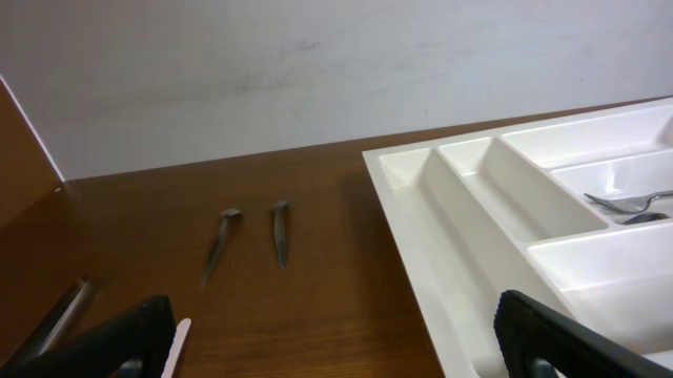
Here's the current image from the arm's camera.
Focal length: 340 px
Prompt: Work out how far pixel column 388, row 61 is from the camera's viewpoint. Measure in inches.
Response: 22.3in

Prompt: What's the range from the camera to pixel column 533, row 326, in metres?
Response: 0.078m

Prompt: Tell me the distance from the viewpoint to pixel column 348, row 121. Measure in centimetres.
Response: 61.4cm

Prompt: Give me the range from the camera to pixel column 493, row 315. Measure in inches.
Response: 11.1in

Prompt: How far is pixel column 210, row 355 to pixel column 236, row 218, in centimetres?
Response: 20.3cm

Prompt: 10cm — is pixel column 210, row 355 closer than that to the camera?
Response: no

